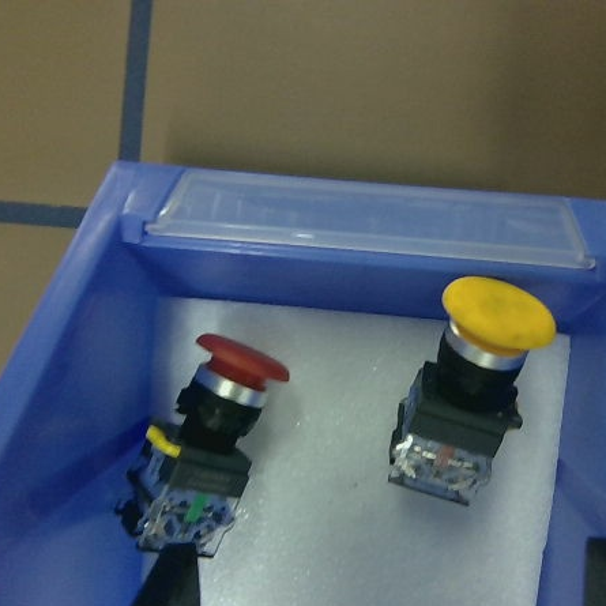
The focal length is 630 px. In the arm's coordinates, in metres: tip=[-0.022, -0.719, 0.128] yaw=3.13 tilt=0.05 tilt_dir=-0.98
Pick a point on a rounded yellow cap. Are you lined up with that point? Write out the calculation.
Rounded yellow cap: pixel (499, 316)
Where the gripper would land: (374, 448)
Offset right in the picture ≈ 0.038 m
Offset up in the picture ≈ 0.058 m
Picture right, in the arm's axes = (cos(yaw), sin(yaw)) = (cos(3.13), sin(3.13)) = (-1.000, 0.012)
Picture up, in the arm's axes = (-sin(yaw), cos(yaw)) = (-0.012, -1.000)
Move = offset right · picture right + offset up · picture up = 0.038 · (-1.000, 0.012) + 0.058 · (-0.012, -1.000) = (-0.039, -0.058) m
New position = tip + move = (-0.022, -0.719) + (-0.039, -0.058) = (-0.061, -0.777) m
Distance to move = √((-0.039)² + (-0.058)²) = 0.070 m
Lined up (within 0.02 m)? 0.070 ≥ 0.02, so no
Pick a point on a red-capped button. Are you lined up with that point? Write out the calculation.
Red-capped button: pixel (241, 364)
Where the gripper would land: (374, 448)
Offset right in the picture ≈ -0.048 m
Offset up in the picture ≈ 0.040 m
Picture right, in the arm's axes = (cos(yaw), sin(yaw)) = (cos(3.13), sin(3.13)) = (-1.000, 0.012)
Picture up, in the arm's axes = (-sin(yaw), cos(yaw)) = (-0.012, -1.000)
Move = offset right · picture right + offset up · picture up = -0.048 · (-1.000, 0.012) + 0.040 · (-0.012, -1.000) = (0.048, -0.041) m
New position = tip + move = (-0.022, -0.719) + (0.048, -0.041) = (0.026, -0.760) m
Distance to move = √(0.048² + (-0.041)²) = 0.063 m
Lined up (within 0.02 m)? 0.063 ≥ 0.02, so no
